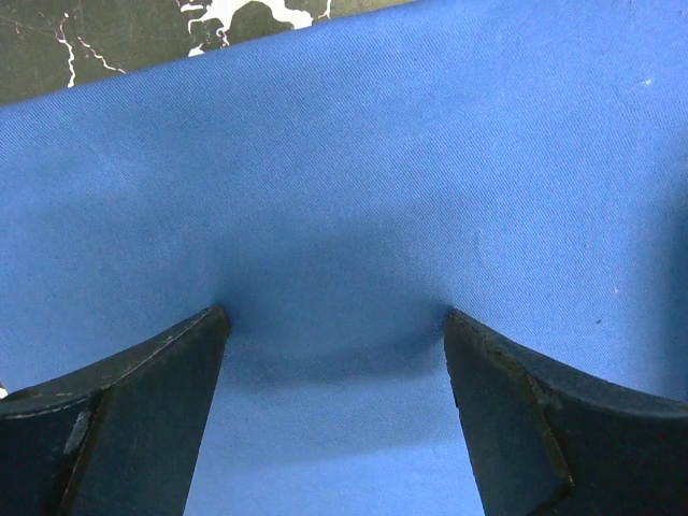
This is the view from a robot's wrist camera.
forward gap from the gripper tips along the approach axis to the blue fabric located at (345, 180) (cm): 2.4
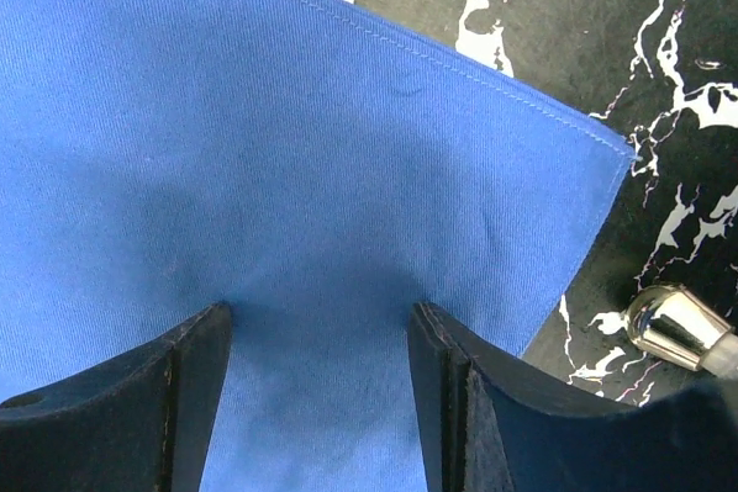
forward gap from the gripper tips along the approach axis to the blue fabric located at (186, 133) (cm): 2.9
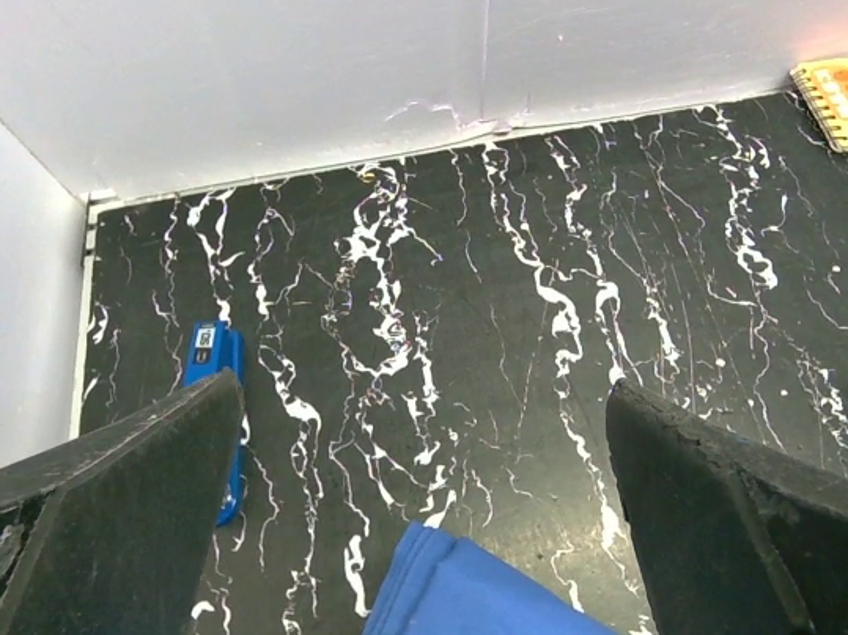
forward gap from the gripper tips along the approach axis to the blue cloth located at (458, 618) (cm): 1.0
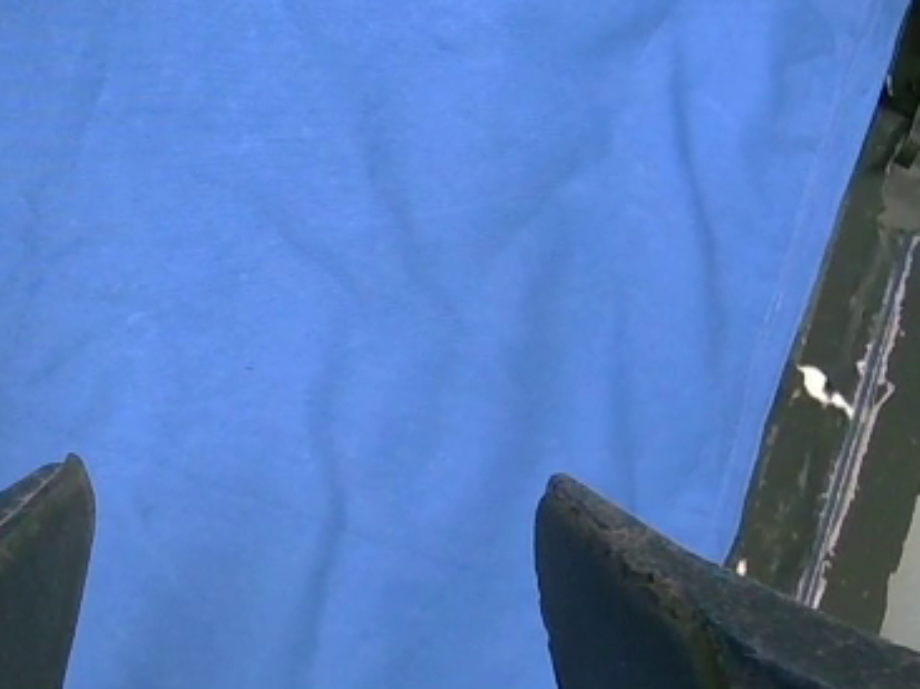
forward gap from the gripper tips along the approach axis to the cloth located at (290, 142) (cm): 17.6
